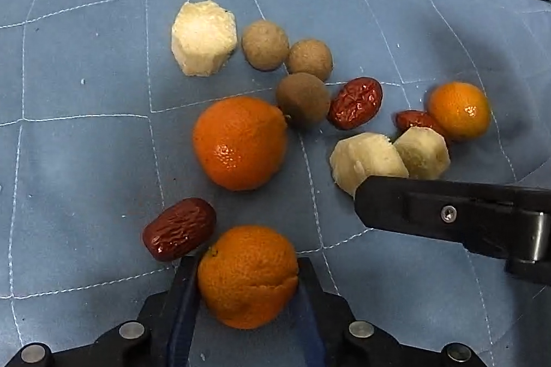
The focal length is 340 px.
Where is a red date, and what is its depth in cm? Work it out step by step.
Location: (178, 229)
Edge pixels: (148, 251), (213, 208)
Apparent span = √((213 - 148)² + (251 - 208)²) = 78 px
Actual span ≈ 2.7 cm
Distance = focal length · actual span / apparent span = 340 · 2.7 / 78 = 11.8 cm
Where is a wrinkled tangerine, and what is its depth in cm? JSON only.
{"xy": [249, 277], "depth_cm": 9.4}
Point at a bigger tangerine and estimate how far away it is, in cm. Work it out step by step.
Location: (239, 142)
Edge pixels: (192, 143), (287, 143)
Apparent span = 287 - 192 = 95 px
Actual span ≈ 3.3 cm
Distance = focal length · actual span / apparent span = 340 · 3.3 / 95 = 11.8 cm
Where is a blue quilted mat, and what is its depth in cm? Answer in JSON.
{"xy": [44, 159], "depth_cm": 11.8}
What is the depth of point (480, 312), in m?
0.112
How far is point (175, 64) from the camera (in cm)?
14.1
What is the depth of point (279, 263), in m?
0.097
